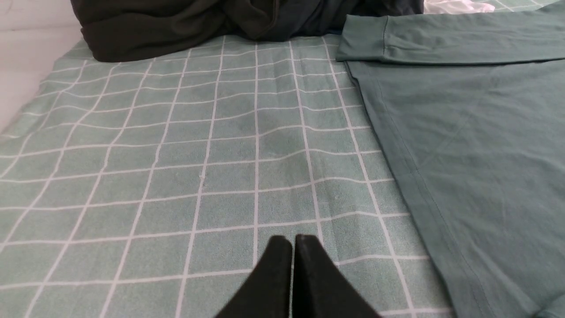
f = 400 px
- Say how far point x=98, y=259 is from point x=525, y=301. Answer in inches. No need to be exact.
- 11 inches.
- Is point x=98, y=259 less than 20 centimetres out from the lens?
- No.
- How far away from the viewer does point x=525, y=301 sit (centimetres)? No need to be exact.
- 24 centimetres.
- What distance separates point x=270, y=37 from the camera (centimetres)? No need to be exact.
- 56 centimetres.
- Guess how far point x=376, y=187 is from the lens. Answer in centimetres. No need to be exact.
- 32 centimetres.
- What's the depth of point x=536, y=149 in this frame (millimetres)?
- 340 millimetres.
